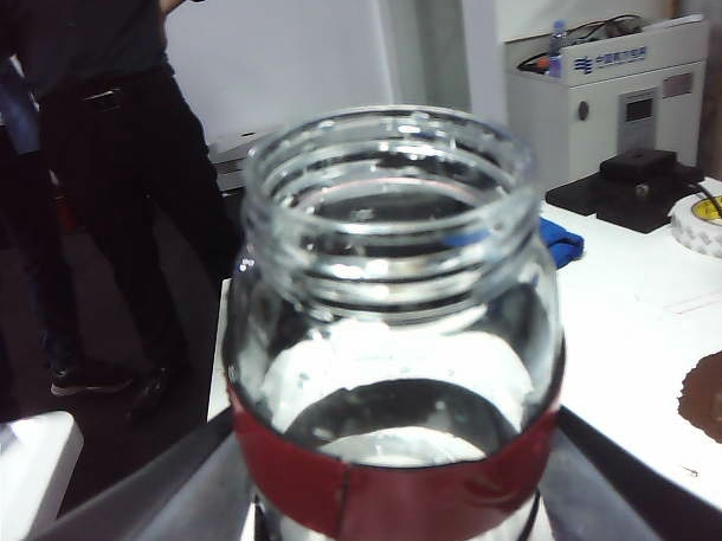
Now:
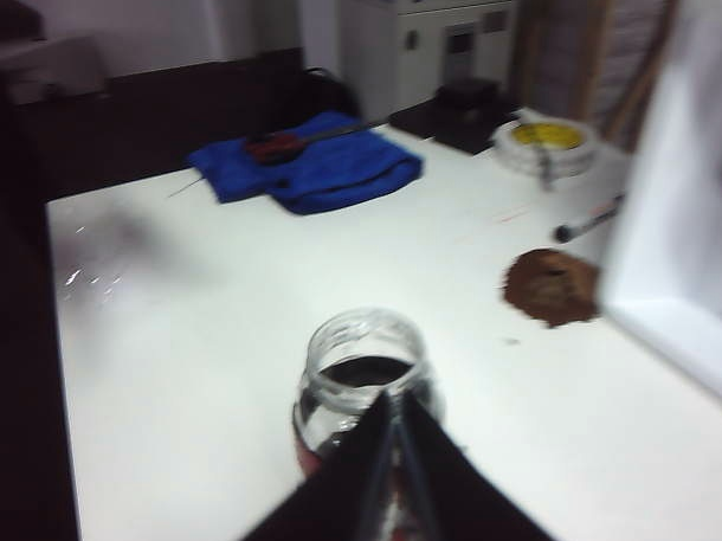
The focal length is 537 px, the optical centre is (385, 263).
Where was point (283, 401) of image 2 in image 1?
hidden
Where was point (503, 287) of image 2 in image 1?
[680, 396]
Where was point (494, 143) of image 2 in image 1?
[671, 220]
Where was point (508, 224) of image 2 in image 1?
[688, 317]
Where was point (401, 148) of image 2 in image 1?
[558, 227]
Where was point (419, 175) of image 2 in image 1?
[578, 256]
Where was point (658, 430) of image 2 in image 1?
out of view
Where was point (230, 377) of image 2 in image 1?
hidden
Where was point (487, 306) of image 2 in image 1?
[656, 420]
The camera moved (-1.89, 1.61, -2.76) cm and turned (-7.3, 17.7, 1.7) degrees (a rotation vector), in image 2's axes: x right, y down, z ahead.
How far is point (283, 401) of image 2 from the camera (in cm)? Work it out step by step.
In image 1: hidden, so can't triangulate
Depth ~ 34.9 cm
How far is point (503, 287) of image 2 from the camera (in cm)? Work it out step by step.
In image 1: (680, 396)
Lens distortion: small
Without the rotation = (680, 396) rotated by (7.3, -17.7, -1.7) degrees = (489, 309)
Disparity in y = 309 - 287 = 22 px
Pixels from centre = 309 - 263 = 46 px
Depth = (focal length * move down - pixels from centre * move ahead) / disparity = (537 * 1.61 - 46 * (-2.76)) / 22 = (864.57 - (-126.96)) / 22 = 991.53 / 22 = 45.1 cm
